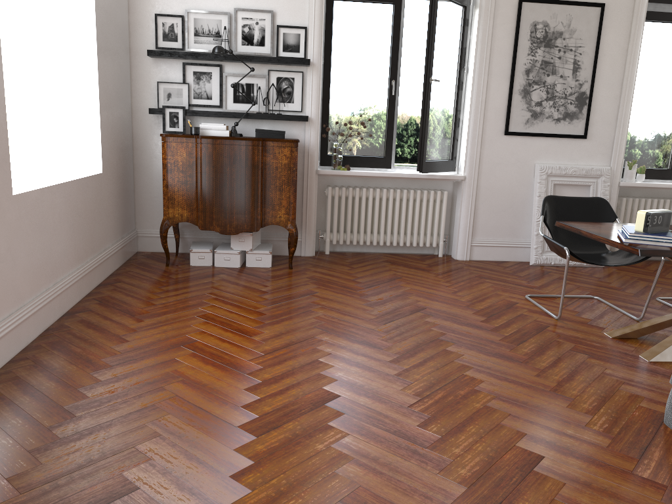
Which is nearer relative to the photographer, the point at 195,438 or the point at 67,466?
the point at 67,466

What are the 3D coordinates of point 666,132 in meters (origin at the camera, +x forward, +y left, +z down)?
(6.47, -3.67, -1.47)

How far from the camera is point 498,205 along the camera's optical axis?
620 centimetres

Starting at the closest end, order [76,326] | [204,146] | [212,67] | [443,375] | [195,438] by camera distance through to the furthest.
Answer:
1. [195,438]
2. [443,375]
3. [76,326]
4. [204,146]
5. [212,67]

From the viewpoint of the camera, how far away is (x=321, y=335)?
12.4 ft

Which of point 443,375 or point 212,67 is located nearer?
point 443,375

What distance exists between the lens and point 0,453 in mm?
2306

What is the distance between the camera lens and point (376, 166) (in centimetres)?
625

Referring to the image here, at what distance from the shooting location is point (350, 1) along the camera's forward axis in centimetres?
587

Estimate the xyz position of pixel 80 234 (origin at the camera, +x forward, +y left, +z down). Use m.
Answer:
(4.30, 1.89, -0.22)

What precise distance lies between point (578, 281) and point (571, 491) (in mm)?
3683

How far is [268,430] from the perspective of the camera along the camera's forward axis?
8.44ft

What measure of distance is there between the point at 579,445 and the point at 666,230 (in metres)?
1.58

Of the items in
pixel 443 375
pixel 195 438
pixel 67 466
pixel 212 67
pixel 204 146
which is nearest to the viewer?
pixel 67 466

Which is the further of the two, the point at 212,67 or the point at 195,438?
the point at 212,67

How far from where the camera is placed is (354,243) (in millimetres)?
6278

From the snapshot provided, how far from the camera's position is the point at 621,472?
2.38m

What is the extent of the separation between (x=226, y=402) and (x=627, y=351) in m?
2.60

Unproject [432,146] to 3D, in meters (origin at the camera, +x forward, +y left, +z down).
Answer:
(5.86, -0.97, -1.19)

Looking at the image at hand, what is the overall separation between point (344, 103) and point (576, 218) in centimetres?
265

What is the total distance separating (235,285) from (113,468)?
8.84 ft

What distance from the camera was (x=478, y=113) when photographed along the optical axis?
5.93 m

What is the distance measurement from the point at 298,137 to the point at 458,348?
305 centimetres
